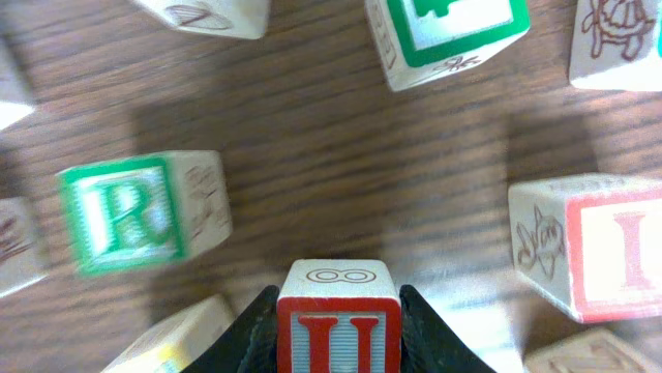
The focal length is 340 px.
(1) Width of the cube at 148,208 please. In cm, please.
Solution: 2.7 cm.
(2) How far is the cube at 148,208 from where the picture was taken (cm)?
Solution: 8.4 cm.
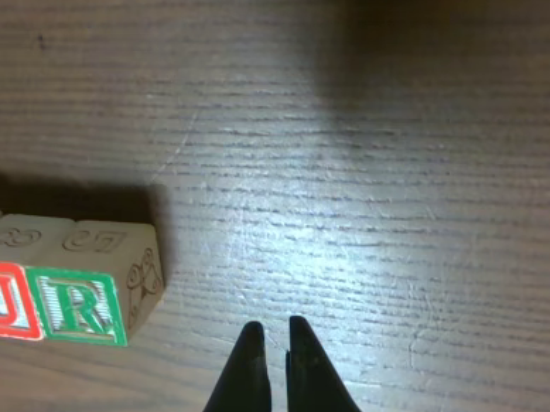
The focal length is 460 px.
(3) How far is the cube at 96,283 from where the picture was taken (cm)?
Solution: 13.4 cm.
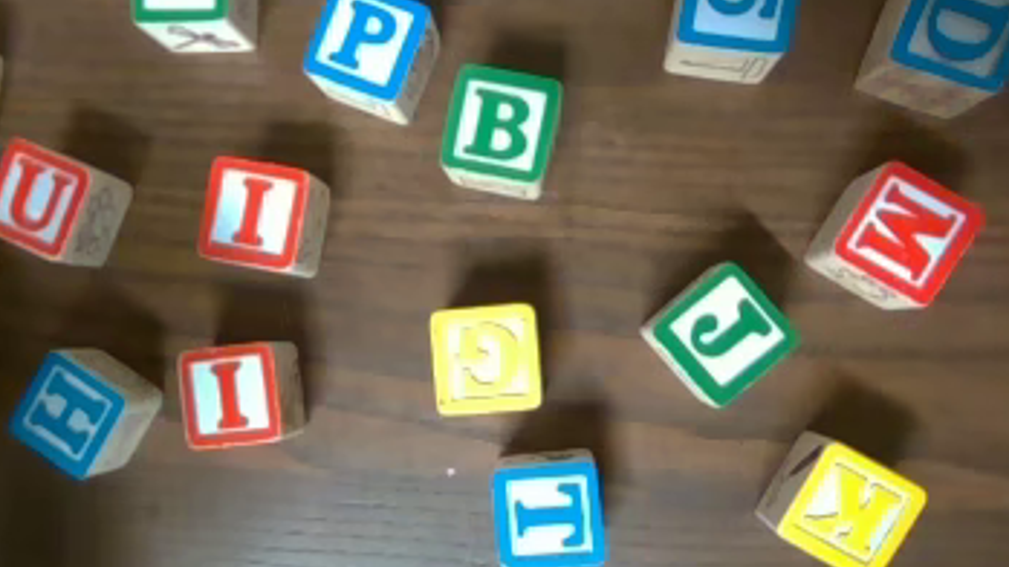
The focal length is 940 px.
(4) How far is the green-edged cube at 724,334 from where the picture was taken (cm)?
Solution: 25.9 cm.
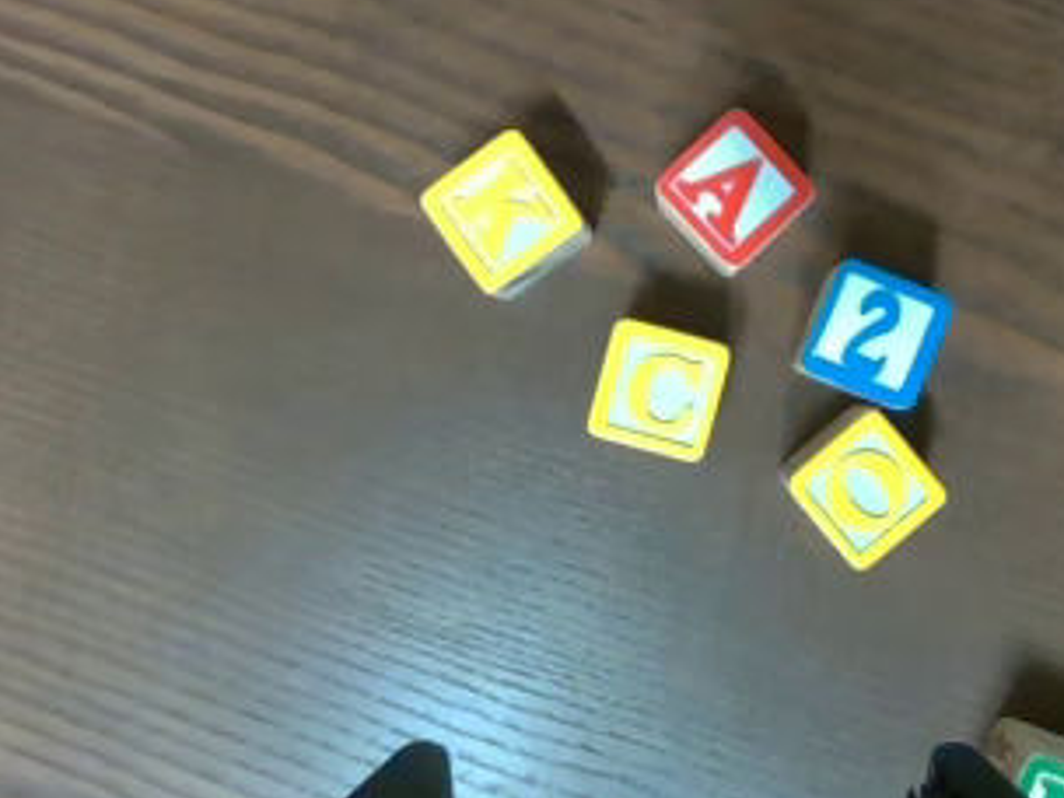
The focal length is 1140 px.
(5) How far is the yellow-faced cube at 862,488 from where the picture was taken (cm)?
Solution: 28.1 cm.
